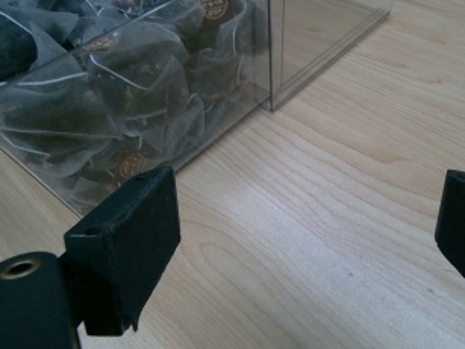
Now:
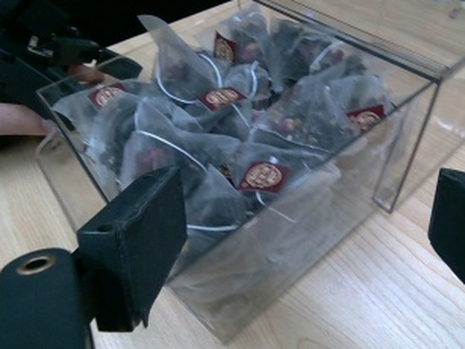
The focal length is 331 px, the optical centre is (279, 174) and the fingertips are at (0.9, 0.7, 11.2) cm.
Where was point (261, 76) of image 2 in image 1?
out of view
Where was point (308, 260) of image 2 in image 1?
[184, 151]
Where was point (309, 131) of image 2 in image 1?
[148, 2]
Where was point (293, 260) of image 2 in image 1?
[158, 143]
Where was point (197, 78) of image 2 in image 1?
out of view
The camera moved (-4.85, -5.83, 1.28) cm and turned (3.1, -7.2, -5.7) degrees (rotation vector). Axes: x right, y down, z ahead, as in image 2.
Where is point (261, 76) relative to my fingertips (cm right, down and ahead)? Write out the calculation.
Match in image 1: out of view, so can't triangulate
Depth ≈ 19.0 cm
Right of the camera = (x - centre x) × depth / focal length = (261 - 279) × 19.0 / 331 = -1.0 cm
Down from the camera = (y - centre y) × depth / focal length = (76 - 174) × 19.0 / 331 = -5.6 cm
From the fingertips = (right, down, depth) - fingertips = (-1.0, -5.6, 19.0) - (0.9, 0.7, 11.2) = (-1.9, -6.3, 7.8) cm
Would closing now pinch that exact spot? no
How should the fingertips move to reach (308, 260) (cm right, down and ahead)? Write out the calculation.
Match in image 1: (184, 151)
Lens distortion: small
Without the rotation = (184, 151) rotated by (-3.1, 7.2, 5.7) degrees = (230, 162)
Parallax in y = 162 - 260 = -98 px
Pixels from centre = 162 - 174 = -12 px
Depth = (focal length × move down - pixels from centre × move ahead) / parallax = (331 × (-5.83) - (-12) × 1.28) / (-98) = (-1929.73 - (-15.36)) / (-98) = -1914.37 / (-98) = 19.5 cm
Right of the camera = (x - centre x) × depth / focal length = (308 - 279) × 19.5 / 331 = 1.7 cm
Down from the camera = (y - centre y) × depth / focal length = (260 - 174) × 19.5 / 331 = 5.1 cm
From the fingertips = (right, down, depth) - fingertips = (1.7, 5.1, 19.5) - (0.9, 0.7, 11.2) = (0.8, 4.4, 8.3) cm
Would closing now pinch that exact spot? no
